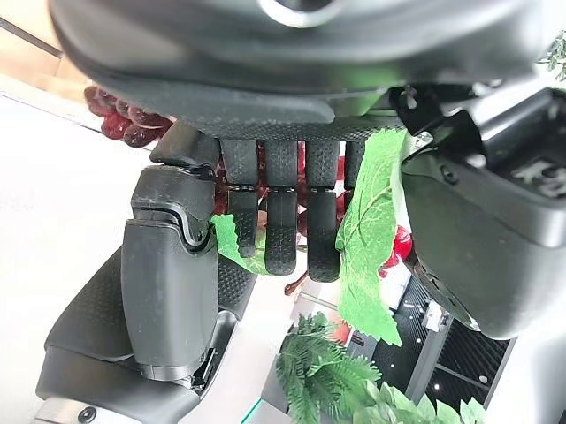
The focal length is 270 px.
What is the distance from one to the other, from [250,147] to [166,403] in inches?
4.25

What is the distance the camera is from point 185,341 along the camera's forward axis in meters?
0.101

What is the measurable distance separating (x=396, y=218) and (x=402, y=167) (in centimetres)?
1.6

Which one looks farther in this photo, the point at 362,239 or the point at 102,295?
the point at 102,295

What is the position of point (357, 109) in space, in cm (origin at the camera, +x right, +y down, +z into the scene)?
(1.4, -2.6, 6.2)

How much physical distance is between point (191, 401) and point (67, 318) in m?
0.064

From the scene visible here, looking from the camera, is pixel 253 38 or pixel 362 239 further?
pixel 362 239

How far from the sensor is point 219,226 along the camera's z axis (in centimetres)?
11.3

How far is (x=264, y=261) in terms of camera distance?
4.55 inches

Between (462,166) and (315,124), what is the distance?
3.9 cm

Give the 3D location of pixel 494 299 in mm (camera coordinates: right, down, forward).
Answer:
(47, 18, 64)

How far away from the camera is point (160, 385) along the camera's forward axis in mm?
109

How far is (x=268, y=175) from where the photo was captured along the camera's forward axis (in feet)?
0.368

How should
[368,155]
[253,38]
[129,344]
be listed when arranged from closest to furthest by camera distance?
[253,38]
[368,155]
[129,344]

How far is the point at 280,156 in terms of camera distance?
0.347 ft

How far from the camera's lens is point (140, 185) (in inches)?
3.47

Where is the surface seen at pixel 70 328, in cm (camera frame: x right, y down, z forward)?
(-9.4, 4.4, 11.0)

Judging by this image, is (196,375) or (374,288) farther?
(196,375)

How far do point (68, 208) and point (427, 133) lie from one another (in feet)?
3.208

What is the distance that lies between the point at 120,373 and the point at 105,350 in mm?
11

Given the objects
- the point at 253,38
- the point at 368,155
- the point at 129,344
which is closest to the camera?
the point at 253,38

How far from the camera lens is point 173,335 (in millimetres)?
96

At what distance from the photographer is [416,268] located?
97 millimetres
